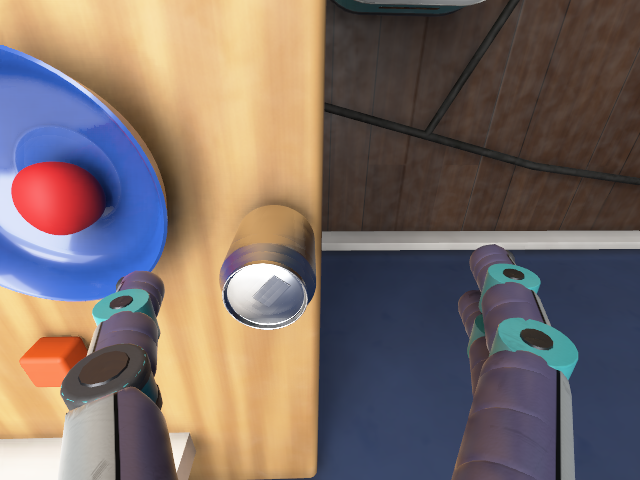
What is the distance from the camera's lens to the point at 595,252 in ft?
3.810

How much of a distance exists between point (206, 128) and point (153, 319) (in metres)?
0.178

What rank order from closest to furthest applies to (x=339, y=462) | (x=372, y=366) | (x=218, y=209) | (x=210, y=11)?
(x=210, y=11) < (x=218, y=209) < (x=339, y=462) < (x=372, y=366)

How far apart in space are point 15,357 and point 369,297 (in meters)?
0.752

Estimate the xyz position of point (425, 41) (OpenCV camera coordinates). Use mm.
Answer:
(304, -571, 895)

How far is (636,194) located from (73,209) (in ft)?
5.416

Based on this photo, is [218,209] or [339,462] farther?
[339,462]

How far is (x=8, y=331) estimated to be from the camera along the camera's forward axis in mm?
331

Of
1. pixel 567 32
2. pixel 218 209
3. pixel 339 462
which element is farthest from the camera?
pixel 567 32

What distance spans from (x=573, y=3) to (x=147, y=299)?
1269 millimetres

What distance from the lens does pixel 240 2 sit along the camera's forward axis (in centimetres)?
19.9

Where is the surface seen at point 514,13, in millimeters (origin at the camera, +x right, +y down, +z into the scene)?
(544, -633, 868)

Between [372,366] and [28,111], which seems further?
[372,366]

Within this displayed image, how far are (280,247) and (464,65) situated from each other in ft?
3.302

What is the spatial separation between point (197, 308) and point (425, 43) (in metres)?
0.961

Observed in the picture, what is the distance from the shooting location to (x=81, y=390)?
67 millimetres

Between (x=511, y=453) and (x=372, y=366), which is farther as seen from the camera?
(x=372, y=366)

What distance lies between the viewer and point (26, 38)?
205 millimetres

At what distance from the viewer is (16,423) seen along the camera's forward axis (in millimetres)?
411

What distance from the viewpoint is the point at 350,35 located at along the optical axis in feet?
2.892

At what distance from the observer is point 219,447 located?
45.5cm

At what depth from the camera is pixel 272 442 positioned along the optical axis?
0.453 m

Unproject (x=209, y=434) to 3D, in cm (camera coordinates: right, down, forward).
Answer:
(-15.6, 27.4, 43.8)
